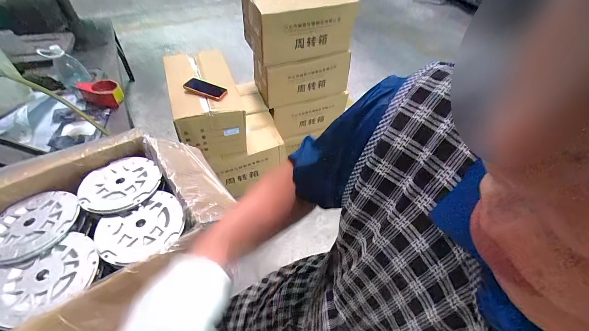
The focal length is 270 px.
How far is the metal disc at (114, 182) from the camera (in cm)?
51.4
